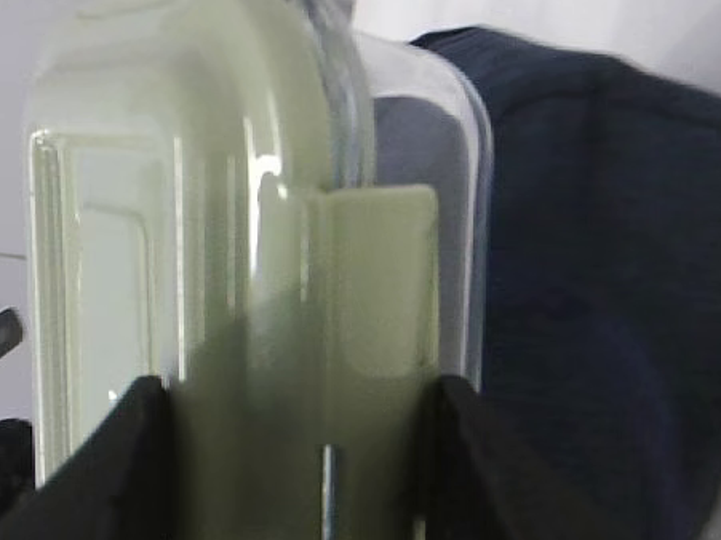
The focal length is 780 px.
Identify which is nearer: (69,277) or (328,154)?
(328,154)

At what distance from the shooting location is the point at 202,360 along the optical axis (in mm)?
99

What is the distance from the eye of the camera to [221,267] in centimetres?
9.8

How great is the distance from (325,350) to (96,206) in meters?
0.05

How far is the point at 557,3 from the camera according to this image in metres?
0.48

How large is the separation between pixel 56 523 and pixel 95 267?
5.9cm

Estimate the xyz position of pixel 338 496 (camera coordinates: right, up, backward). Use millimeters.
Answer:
(-3, -28, -98)

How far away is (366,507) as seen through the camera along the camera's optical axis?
101mm

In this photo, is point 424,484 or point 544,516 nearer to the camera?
point 544,516

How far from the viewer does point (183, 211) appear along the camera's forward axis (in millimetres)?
98

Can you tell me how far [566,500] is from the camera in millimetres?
85

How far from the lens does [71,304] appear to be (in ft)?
0.45

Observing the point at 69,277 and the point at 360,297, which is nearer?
the point at 360,297

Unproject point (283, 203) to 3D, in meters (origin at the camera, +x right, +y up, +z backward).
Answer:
(-0.009, 0.008, -0.093)

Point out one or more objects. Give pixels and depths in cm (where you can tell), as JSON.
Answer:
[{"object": "bag", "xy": [590, 259]}, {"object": "box", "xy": [221, 229], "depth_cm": 9.7}]

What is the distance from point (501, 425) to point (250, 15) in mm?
61

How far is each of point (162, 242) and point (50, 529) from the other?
42 mm

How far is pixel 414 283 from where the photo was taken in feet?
0.33
